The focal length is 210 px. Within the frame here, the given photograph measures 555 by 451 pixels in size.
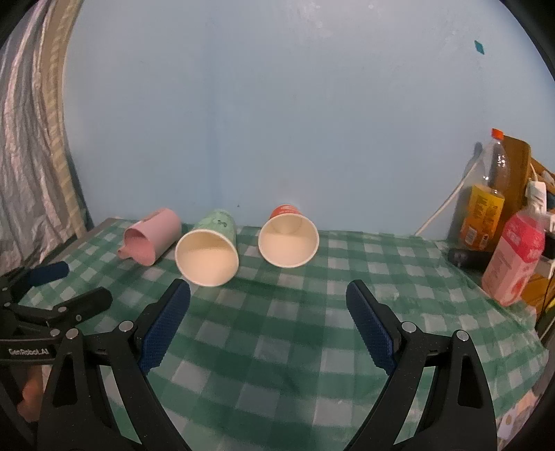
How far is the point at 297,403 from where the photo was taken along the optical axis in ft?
0.453

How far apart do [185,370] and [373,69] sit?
19.00 inches

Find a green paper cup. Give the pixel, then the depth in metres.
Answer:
(209, 249), 0.317 metres

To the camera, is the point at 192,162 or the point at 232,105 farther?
the point at 192,162

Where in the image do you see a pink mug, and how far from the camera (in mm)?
(152, 239), 292 mm

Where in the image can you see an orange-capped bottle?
[486, 194]

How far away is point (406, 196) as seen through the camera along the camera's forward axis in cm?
34.4

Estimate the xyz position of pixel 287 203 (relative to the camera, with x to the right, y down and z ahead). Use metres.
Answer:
(0.032, -0.042, 0.394)

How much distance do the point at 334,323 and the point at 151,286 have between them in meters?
0.251

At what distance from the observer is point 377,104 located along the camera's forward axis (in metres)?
0.281

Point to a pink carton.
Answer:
[516, 256]

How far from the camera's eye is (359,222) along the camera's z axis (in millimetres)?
387

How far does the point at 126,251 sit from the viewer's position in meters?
0.314

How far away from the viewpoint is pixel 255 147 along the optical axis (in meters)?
0.355

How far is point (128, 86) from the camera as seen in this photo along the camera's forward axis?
0.322 m

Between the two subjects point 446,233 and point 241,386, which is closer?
point 241,386

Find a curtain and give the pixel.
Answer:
(31, 138)

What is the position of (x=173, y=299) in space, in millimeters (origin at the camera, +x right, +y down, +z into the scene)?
(-44, 34, 88)

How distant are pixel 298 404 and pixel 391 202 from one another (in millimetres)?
360

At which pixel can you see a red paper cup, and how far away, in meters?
(288, 239), 0.366 meters

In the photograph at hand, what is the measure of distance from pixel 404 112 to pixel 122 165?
603 mm

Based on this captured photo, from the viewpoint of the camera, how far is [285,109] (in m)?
0.317

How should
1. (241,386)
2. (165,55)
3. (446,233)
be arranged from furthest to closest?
1. (446,233)
2. (165,55)
3. (241,386)
